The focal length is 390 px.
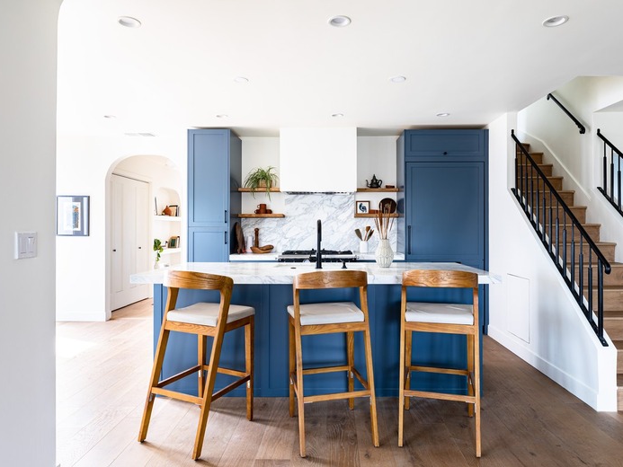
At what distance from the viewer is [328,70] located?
311 centimetres

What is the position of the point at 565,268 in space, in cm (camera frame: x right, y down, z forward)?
(211, 30, 330)

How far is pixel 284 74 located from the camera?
3206 millimetres

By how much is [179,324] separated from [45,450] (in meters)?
0.82

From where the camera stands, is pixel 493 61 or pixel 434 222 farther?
pixel 434 222

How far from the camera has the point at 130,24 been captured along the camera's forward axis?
2.42 meters

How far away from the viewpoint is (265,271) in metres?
2.71

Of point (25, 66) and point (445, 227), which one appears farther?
point (445, 227)

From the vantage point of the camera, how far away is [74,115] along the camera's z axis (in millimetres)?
4337

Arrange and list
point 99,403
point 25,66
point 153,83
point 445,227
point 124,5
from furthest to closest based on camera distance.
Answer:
1. point 445,227
2. point 153,83
3. point 99,403
4. point 124,5
5. point 25,66

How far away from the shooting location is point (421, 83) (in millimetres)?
3365

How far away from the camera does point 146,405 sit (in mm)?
2284

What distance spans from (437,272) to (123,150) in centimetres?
467

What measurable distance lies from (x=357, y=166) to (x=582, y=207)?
2654mm

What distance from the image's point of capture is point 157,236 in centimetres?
731

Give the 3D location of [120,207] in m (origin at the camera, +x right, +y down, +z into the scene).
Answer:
(-2.91, -0.40, 5.98)

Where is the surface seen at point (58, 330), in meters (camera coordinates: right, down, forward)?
(-3.05, 1.18, 4.75)

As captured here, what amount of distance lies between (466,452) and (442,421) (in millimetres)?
365

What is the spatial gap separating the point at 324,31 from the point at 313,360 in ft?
7.24

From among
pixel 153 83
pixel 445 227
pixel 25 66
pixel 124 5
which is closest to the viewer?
pixel 25 66

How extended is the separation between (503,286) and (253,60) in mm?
3435

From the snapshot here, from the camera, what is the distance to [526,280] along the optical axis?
3.86 m

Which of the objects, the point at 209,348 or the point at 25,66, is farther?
the point at 209,348
